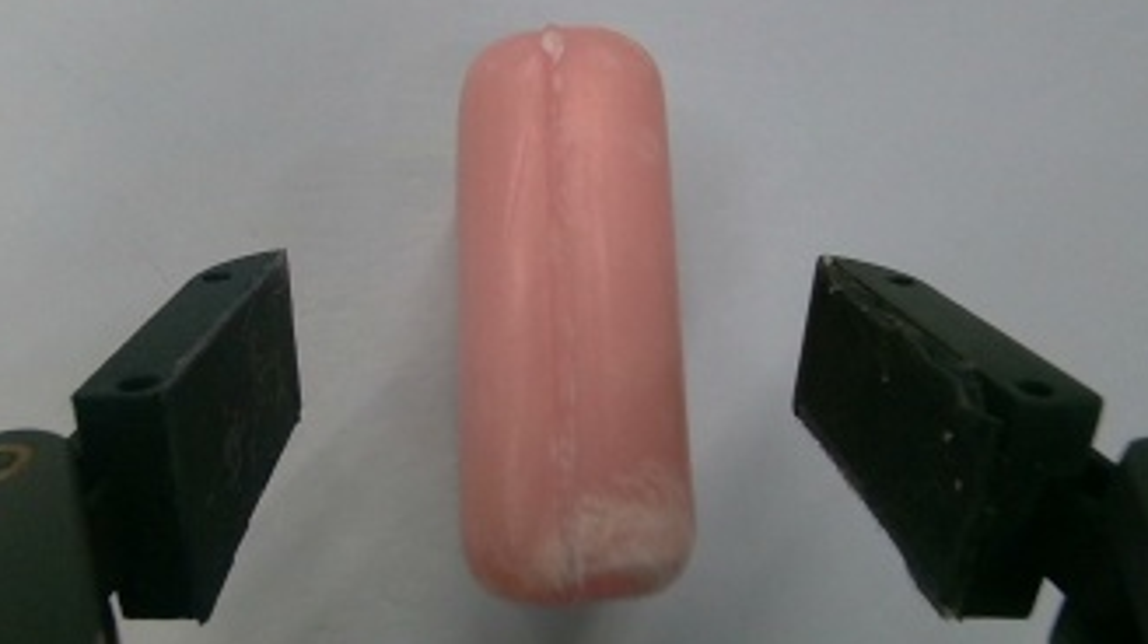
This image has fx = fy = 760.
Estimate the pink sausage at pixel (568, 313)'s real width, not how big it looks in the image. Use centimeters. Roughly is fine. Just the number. 3
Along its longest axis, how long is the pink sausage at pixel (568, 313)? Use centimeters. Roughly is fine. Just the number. 8
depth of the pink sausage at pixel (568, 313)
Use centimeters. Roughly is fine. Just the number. 10
